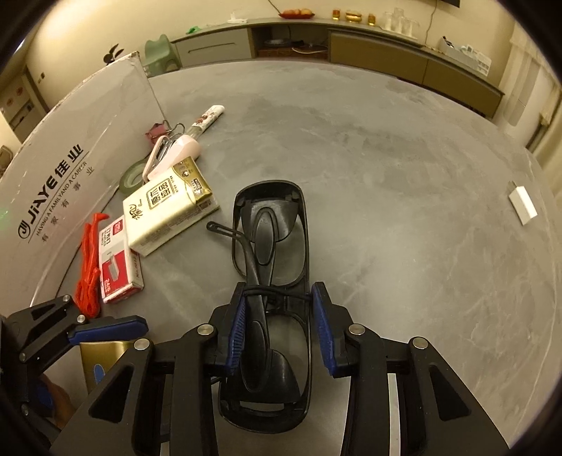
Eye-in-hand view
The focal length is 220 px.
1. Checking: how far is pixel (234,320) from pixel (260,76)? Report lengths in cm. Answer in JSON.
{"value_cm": 35.4}
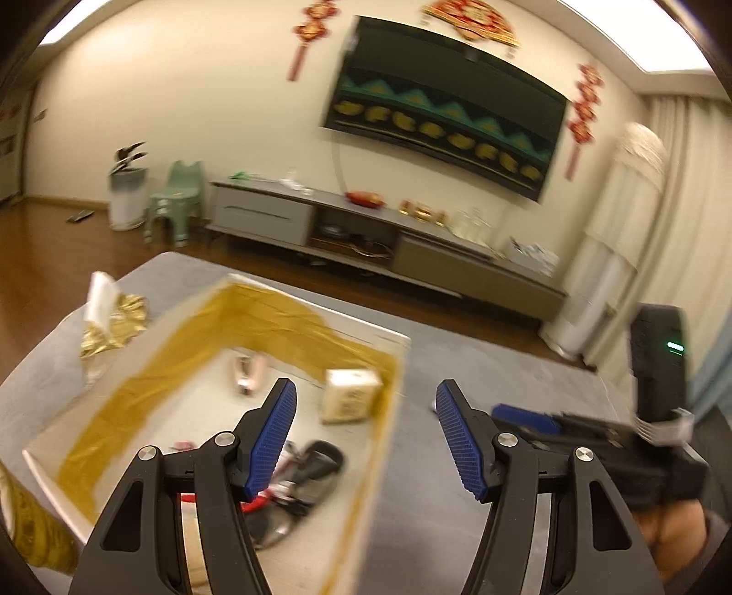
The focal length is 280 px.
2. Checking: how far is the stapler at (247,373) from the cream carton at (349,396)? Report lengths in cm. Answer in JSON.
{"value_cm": 12.9}
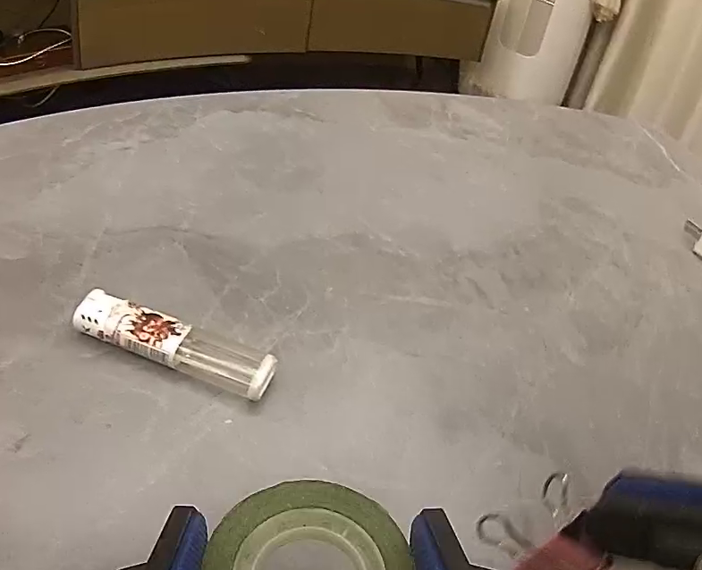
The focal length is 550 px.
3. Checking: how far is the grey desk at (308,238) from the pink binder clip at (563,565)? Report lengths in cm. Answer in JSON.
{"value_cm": 18.4}
